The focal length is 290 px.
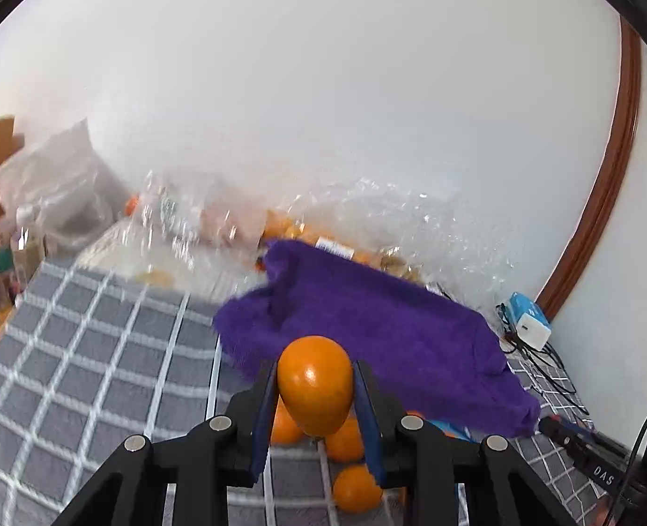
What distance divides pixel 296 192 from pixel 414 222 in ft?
0.703

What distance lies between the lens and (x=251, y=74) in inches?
15.71

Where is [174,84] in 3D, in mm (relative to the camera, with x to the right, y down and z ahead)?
(-253, -323, 387)

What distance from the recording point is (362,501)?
13.3cm

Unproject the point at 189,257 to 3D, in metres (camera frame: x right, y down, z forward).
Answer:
(-0.148, -0.009, 0.296)

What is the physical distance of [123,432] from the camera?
0.423 ft

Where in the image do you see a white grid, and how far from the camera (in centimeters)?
(100, 345), 17.2 centimeters

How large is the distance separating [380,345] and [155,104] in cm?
53.5

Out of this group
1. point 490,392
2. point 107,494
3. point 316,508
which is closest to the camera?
point 107,494

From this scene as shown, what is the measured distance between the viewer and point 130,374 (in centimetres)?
16.8

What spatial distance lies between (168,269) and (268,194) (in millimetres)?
259

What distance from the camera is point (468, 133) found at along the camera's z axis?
1.520 ft

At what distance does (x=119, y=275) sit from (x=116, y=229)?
0.446 feet

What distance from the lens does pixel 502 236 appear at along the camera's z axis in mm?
560

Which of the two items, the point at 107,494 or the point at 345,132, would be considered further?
the point at 345,132

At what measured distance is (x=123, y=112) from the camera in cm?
39.0

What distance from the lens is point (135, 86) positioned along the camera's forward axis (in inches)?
14.66

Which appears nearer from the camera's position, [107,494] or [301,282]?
[107,494]
